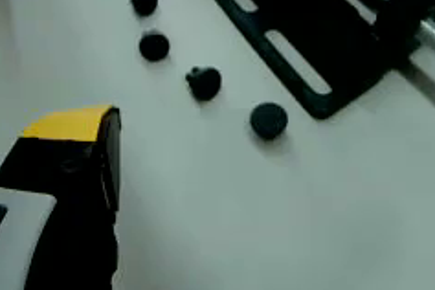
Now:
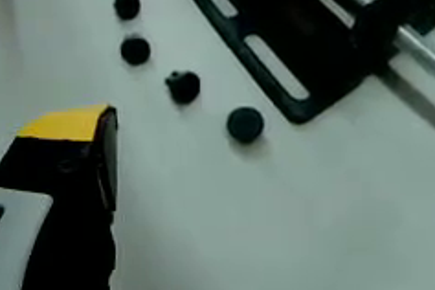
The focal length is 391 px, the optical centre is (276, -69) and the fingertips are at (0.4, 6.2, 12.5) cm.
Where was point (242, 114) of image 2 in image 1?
[265, 110]
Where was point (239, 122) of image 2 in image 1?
[262, 117]
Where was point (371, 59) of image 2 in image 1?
[392, 54]
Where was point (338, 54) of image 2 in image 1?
[360, 48]
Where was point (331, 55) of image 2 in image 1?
[352, 50]
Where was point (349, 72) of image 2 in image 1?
[371, 67]
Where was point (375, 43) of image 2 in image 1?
[396, 37]
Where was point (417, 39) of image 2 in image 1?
out of view
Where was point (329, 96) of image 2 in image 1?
[351, 91]
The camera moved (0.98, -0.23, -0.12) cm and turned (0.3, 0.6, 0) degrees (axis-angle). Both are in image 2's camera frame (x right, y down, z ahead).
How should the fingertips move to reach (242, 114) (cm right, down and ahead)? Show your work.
Match in image 1: (265, 110)
Lens distortion: too large to triangulate
Estimated depth ≈ 18.2 cm
Right of the camera ≈ -1.7 cm
Down from the camera ≈ 9.3 cm
From the fingertips = (right, down, depth) - fingertips = (-1.7, 9.3, 18.2) - (0.4, 6.2, 12.5) = (-2.1, 3.1, 5.7) cm
Between the fingers? no
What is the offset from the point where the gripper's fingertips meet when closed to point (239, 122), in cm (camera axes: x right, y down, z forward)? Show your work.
Match in image 1: (262, 117)
Lens distortion: too large to triangulate
Estimated depth ≈ 17.8 cm
Right of the camera ≈ -1.8 cm
Down from the camera ≈ 9.5 cm
From the fingertips = (right, down, depth) - fingertips = (-1.8, 9.5, 17.8) - (0.4, 6.2, 12.5) = (-2.2, 3.3, 5.3) cm
Between the fingers? no
